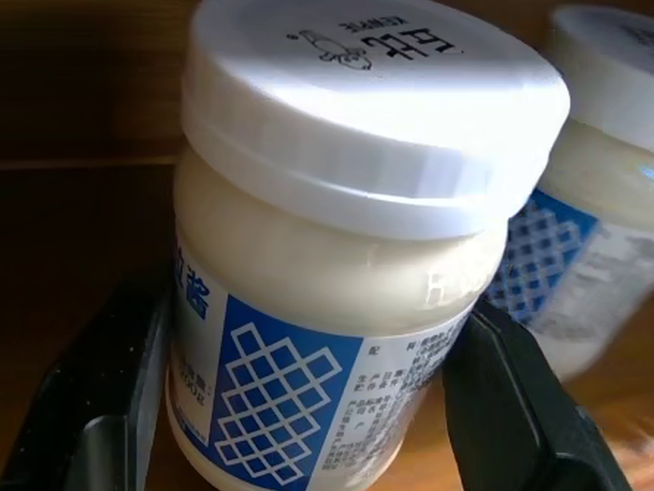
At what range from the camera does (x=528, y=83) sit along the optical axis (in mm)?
76

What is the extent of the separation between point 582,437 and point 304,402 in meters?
0.04

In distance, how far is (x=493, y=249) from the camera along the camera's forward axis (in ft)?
0.26

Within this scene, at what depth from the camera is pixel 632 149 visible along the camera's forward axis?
0.12 m

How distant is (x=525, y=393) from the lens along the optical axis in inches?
3.14

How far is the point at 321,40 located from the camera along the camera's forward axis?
75 mm

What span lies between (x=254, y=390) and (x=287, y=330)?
0.61 inches

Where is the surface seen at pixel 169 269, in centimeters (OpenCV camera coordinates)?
(-2.7, 0.4, 9.6)

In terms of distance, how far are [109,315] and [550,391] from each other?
63mm

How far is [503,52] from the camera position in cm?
8.5

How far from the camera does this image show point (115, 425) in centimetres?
6.7

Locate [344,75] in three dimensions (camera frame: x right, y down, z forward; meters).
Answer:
(0.002, -0.020, 0.068)

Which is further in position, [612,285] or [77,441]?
[612,285]

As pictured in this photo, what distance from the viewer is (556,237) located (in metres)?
0.14

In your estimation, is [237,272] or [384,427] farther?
[384,427]

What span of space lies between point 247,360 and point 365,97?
0.04m

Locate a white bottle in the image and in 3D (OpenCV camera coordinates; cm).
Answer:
(349, 225), at (0.2, -0.2, 6.6)
